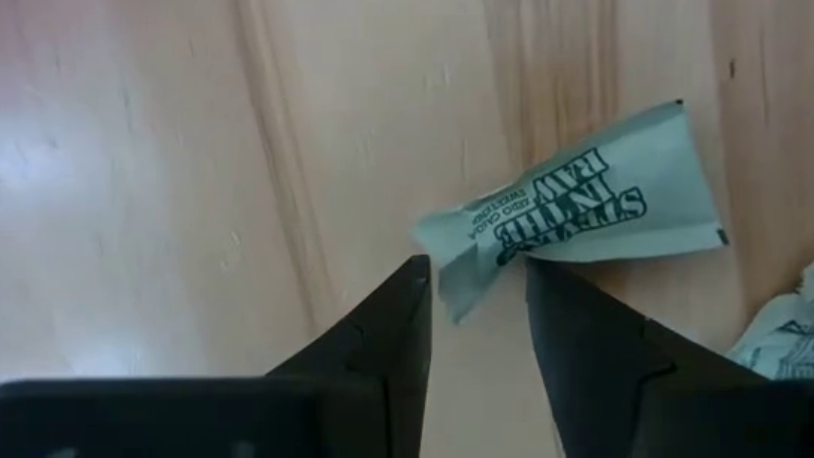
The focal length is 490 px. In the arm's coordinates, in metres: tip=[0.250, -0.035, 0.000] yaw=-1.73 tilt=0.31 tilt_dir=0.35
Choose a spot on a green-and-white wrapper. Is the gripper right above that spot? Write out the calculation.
Green-and-white wrapper: at (614, 202)
Spot straight below the gripper: (482, 278)
Gap right in the picture: about 0.026 m
Gap up in the picture: about 0.018 m
Picture right, in the arm's axes = (cos(yaw), sin(yaw)) = (cos(-1.73), sin(-1.73)) = (-0.159, -0.987)
Picture up, in the arm's axes = (-sin(yaw), cos(yaw)) = (0.987, -0.159)
Move = gap right * picture right + gap up * picture up = 0.026 * (-0.159, -0.987) + 0.018 * (0.987, -0.159) = (0.014, -0.029) m
New position = tip + move = (0.250, -0.035) + (0.014, -0.029) = (0.264, -0.064) m
Distance to move = sqrt(0.014^2 + (-0.029)^2) = 0.032 m
Lined up (within 0.02 m)? 0.032 >= 0.02, so no
